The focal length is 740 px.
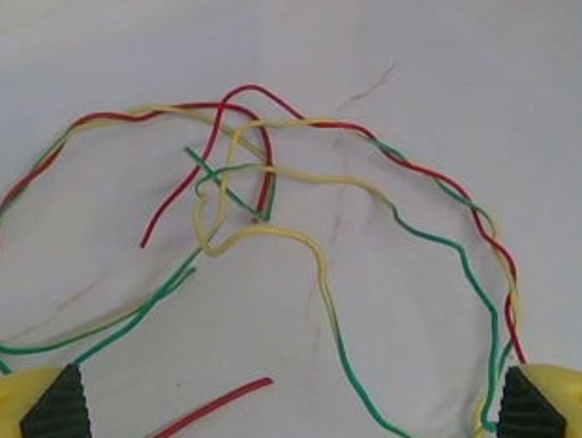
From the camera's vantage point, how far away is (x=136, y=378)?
0.336 metres

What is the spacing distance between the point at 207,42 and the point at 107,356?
0.222m

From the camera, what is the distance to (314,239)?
386mm

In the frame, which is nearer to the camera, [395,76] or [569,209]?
[569,209]

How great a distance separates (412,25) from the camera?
1.625ft

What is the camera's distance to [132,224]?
384mm

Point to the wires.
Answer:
(263, 170)

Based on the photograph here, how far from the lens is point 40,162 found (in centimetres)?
40.4

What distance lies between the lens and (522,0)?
1.704 feet

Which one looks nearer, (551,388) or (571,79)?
(551,388)

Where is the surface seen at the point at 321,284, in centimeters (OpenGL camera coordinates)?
(1.5, -3.1, -37.0)

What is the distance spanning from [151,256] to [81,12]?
20.6 centimetres

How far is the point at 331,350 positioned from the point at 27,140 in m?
0.209

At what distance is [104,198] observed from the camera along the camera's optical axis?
0.394 meters

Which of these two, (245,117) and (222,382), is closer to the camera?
(222,382)

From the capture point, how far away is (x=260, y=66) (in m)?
0.462

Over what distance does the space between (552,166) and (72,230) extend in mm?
268

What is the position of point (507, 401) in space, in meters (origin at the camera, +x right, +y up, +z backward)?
(0.027, -0.022, -0.095)
